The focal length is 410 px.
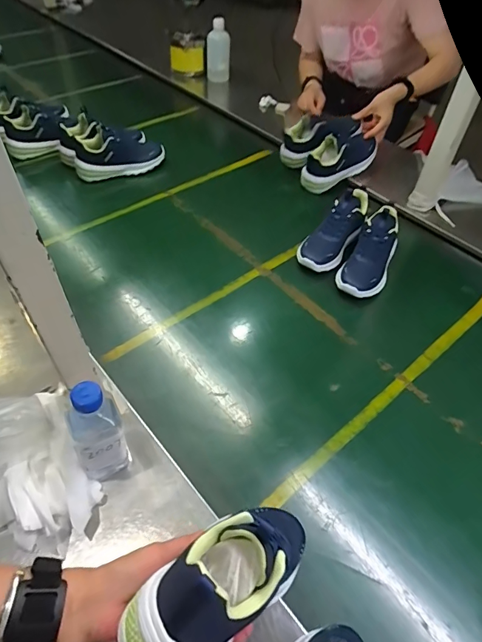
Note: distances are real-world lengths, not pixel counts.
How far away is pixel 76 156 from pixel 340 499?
918 millimetres

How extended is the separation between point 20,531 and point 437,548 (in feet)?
1.689

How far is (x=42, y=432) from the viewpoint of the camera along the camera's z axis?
540 mm

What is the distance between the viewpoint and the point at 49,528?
483 millimetres

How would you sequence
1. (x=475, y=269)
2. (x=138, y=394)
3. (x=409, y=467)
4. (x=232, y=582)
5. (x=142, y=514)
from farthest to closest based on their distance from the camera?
(x=475, y=269) > (x=138, y=394) > (x=409, y=467) > (x=142, y=514) > (x=232, y=582)

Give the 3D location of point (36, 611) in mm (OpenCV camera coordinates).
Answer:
(-150, 214, 301)

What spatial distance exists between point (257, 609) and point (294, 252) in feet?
2.206

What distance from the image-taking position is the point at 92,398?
439 mm

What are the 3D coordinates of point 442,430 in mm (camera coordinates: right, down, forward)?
(308, 168, 628)

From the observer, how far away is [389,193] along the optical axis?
1061 mm

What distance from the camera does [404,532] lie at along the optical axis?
539 mm

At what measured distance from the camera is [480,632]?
0.470m

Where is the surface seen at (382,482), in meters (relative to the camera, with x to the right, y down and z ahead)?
(0.200, 0.229, 0.580)

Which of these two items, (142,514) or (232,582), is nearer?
(232,582)

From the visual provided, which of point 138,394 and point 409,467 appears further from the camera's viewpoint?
point 138,394

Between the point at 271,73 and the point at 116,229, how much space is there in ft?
3.274

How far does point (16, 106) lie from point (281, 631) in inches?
44.77

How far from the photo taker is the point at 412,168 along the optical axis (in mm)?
1103

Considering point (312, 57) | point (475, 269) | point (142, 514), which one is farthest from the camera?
point (312, 57)

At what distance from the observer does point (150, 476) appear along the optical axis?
0.540 m

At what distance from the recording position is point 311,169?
979 millimetres

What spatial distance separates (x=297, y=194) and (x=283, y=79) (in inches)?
32.46

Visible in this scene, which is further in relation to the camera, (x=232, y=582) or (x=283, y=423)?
(x=283, y=423)
